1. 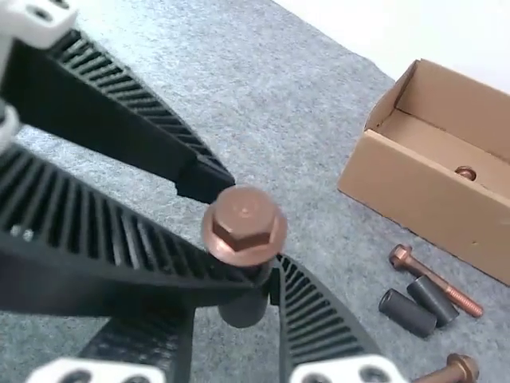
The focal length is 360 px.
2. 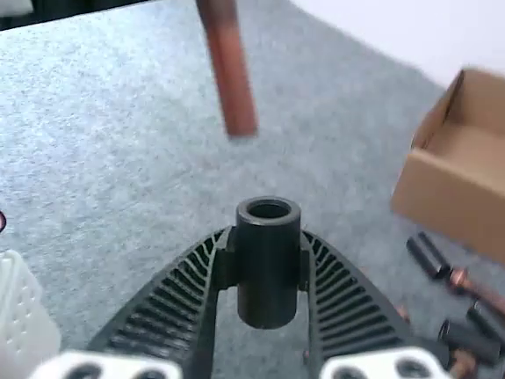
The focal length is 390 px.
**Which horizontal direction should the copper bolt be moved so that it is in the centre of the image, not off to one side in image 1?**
left

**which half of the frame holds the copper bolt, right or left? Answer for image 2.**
right

